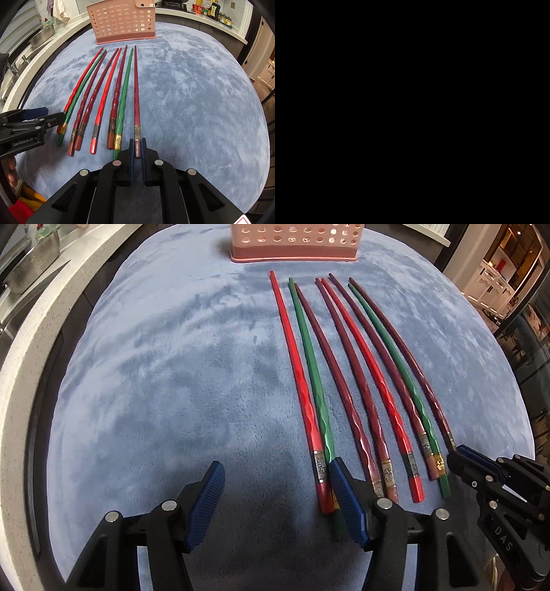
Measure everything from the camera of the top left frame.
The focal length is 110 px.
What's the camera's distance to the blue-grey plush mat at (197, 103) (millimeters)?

From the viewpoint of this photo, the blue-grey plush mat at (197, 103) is 141 millimeters away.

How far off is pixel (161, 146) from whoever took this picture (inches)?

In this image, the depth of pixel (161, 146) is roughly 4.8 inches.

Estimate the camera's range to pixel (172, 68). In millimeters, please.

The depth of pixel (172, 68) is 177 millimeters.

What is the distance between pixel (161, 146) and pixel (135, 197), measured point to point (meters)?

From pixel (161, 146) to pixel (135, 197) it is 0.070 meters.

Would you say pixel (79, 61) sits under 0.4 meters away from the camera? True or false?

True.

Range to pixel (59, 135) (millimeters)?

Pixel (59, 135) appears at a camera distance of 134 millimeters.

